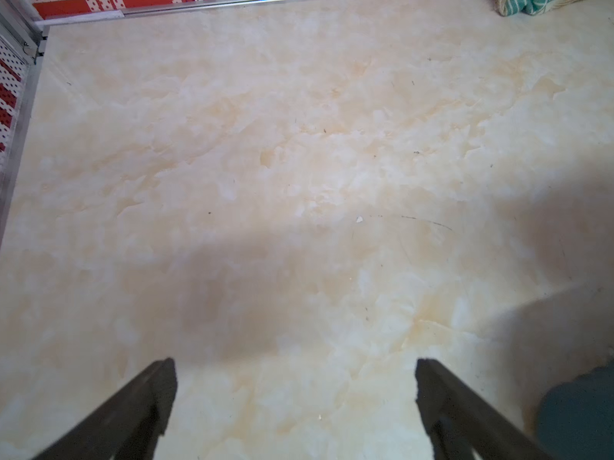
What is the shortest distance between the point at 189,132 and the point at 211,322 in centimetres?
18.3

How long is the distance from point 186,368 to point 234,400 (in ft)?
0.14

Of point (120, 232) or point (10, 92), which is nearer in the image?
point (120, 232)

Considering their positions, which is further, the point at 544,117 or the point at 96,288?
the point at 544,117

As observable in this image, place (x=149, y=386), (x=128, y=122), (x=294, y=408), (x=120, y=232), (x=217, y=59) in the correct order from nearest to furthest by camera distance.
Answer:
(x=149, y=386) → (x=294, y=408) → (x=120, y=232) → (x=128, y=122) → (x=217, y=59)

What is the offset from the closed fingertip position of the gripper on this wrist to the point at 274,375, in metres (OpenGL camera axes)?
(-0.019, -0.053, -0.099)

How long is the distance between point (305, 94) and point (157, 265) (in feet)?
0.75

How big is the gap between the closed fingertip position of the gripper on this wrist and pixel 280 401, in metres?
0.12

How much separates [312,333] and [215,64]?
0.990ft

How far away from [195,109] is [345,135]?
0.17 metres

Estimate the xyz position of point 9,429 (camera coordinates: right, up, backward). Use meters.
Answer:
(-0.207, -0.130, -0.169)

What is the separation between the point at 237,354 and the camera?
198 millimetres

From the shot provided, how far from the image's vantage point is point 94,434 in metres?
0.06

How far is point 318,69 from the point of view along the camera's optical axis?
0.31 m

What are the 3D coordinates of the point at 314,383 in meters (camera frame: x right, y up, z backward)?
(0.005, -0.108, -0.196)

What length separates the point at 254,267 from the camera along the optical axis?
0.22 meters

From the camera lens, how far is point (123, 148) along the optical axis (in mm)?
252

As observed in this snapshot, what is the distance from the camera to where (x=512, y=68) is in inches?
13.14

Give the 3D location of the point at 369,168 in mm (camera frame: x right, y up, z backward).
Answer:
(63, 58, -266)

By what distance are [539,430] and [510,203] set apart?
0.18m

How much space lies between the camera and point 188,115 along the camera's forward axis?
10.75 inches

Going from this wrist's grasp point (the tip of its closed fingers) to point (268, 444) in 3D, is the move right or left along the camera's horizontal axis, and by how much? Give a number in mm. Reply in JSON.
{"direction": "left", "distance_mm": 22}

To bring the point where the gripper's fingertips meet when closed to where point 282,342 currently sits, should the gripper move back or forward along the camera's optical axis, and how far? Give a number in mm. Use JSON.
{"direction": "forward", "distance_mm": 108}

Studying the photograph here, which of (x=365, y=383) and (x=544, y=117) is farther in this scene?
(x=544, y=117)

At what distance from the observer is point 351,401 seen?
19.4 centimetres

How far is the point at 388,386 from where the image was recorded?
200mm

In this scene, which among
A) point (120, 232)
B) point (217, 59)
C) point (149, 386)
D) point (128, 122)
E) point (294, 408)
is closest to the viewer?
point (149, 386)
